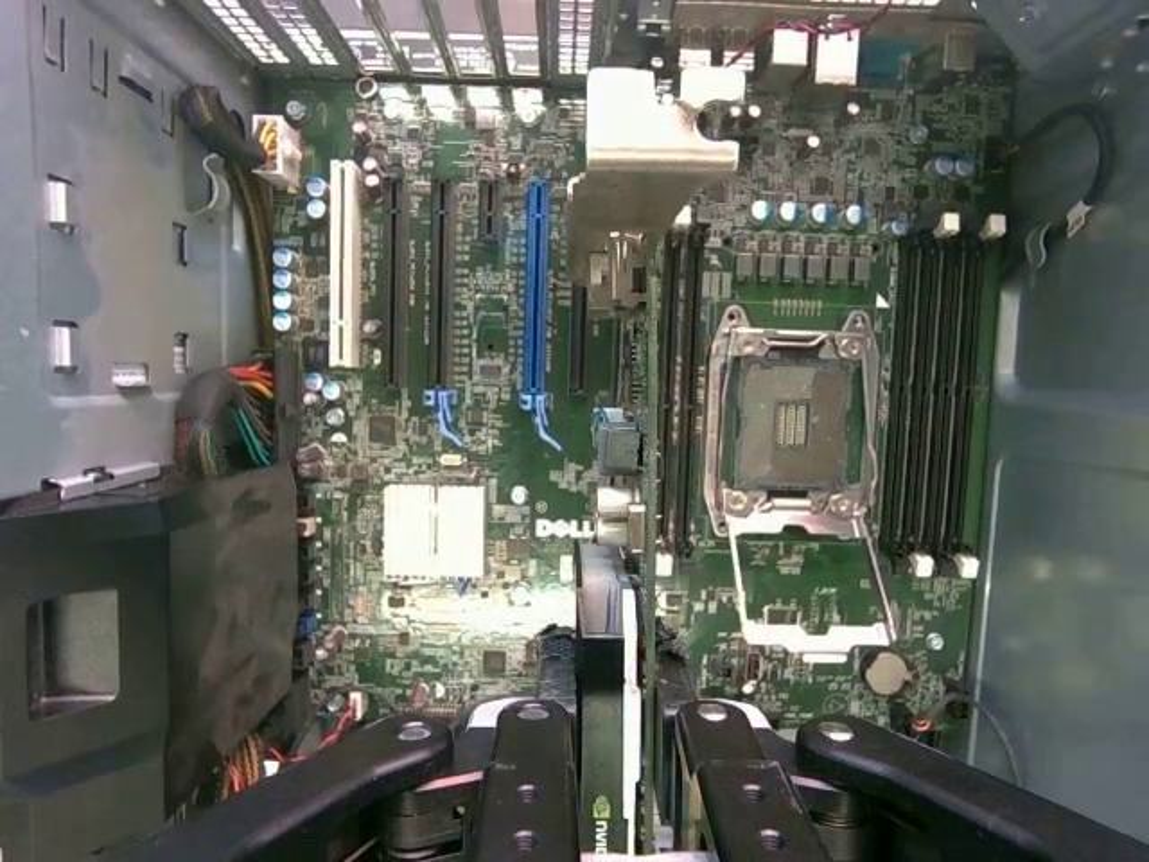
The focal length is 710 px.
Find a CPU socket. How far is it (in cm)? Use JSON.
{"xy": [792, 394], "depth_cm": 31.4}
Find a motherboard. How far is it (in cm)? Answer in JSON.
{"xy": [469, 372], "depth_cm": 31.3}
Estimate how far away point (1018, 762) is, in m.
0.294
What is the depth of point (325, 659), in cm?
31.4
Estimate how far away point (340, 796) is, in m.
0.084
